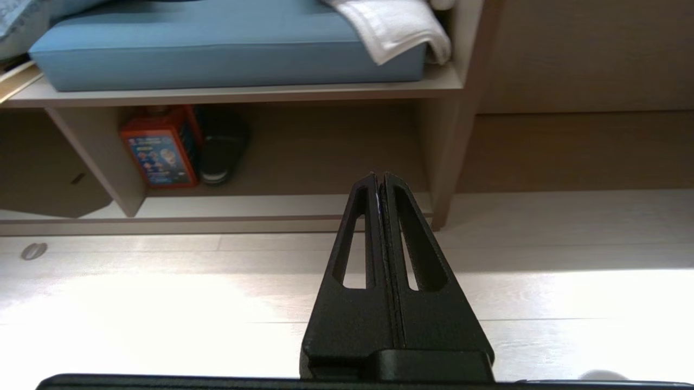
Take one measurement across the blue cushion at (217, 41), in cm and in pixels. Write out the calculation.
Physical size ≈ 57.4 cm
Opposite edges: (32, 47), (358, 38)
Size in the image = √((358 − 32)² + (47 − 38)²) = 326 px
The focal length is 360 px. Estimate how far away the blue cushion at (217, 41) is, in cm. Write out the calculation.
Depth = focal length × physical size ÷ size in the image = 360 × 57.4 ÷ 326 = 63.4 cm
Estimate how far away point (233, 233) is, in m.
0.951
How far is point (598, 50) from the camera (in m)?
1.073
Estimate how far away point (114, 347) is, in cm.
76.1
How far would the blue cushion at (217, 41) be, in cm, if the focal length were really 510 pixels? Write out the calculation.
Depth = focal length × physical size ÷ size in the image = 510 × 57.4 ÷ 326 = 89.8 cm
